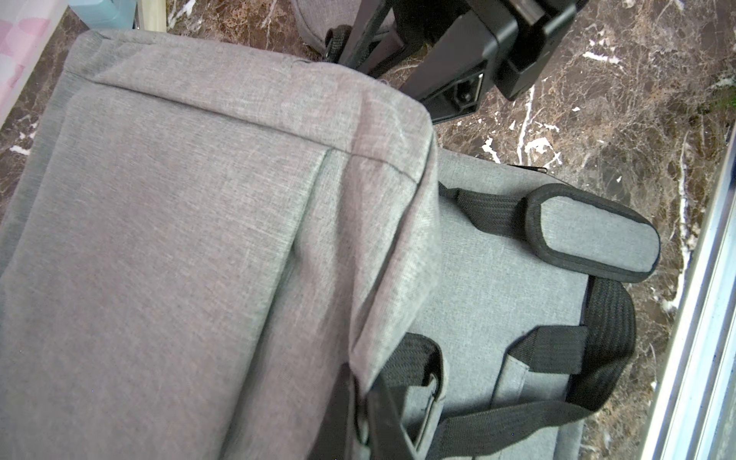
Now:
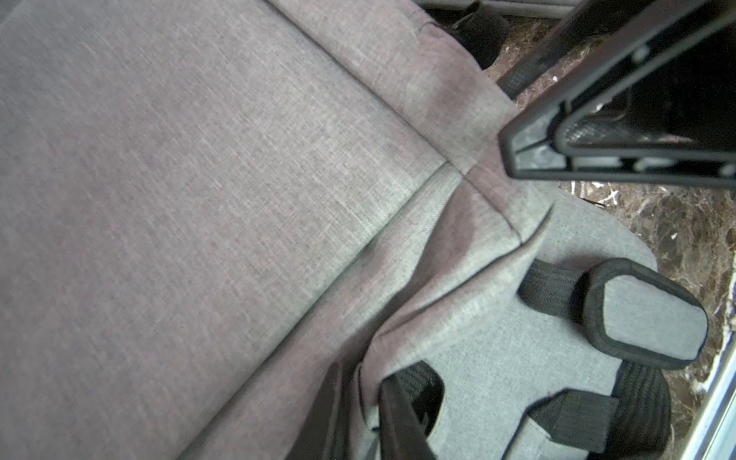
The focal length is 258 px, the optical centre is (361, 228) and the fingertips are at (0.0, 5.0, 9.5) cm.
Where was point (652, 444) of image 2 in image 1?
[623, 351]
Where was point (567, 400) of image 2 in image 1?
[539, 335]
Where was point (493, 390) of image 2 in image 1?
[474, 338]
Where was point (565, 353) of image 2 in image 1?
[530, 297]
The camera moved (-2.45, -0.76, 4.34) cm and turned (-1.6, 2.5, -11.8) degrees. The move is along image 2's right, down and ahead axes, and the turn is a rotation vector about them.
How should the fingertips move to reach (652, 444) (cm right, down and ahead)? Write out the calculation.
Same point in image 1: (623, 351)
Lens distortion: small
Corrected for the turn = (623, 351) rotated by (1.6, -2.5, 11.8) degrees = (570, 385)
Disparity in x = 570 - 652 = -82 px
Pixels from centre = 570 - 361 = 209 px
Depth = (focal length · move right - pixels from centre · move ahead) / disparity = (258 · (-2.45) - 209 · 4.34) / (-82) = (-632.1 - 907.06) / (-82) = -1539.16 / (-82) = 18.8 cm
Right of the camera ≈ 21.3 cm
Down from the camera ≈ 14.8 cm
From the fingertips = (right, down, depth) - fingertips = (21.3, 14.8, 18.8) - (0.0, 5.0, 9.5) = (21.3, 9.8, 9.3) cm
Would closing now pinch that exact spot? no
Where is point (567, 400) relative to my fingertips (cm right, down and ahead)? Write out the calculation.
Same point in image 1: (539, 335)
Lens distortion: small
Corrected for the turn = (539, 335) rotated by (1.6, -2.5, 11.8) degrees = (497, 356)
Disparity in x = 497 - 567 = -70 px
Pixels from centre = 497 - 361 = 136 px
Depth = (focal length · move right - pixels from centre · move ahead) / disparity = (258 · (-2.45) - 136 · 4.34) / (-70) = (-632.1 - 590.24) / (-70) = -1222.34 / (-70) = 17.5 cm
Right of the camera ≈ 14.0 cm
Down from the camera ≈ 11.0 cm
From the fingertips = (right, down, depth) - fingertips = (14.0, 11.0, 17.5) - (0.0, 5.0, 9.5) = (14.0, 6.0, 8.0) cm
Would closing now pinch that exact spot? no
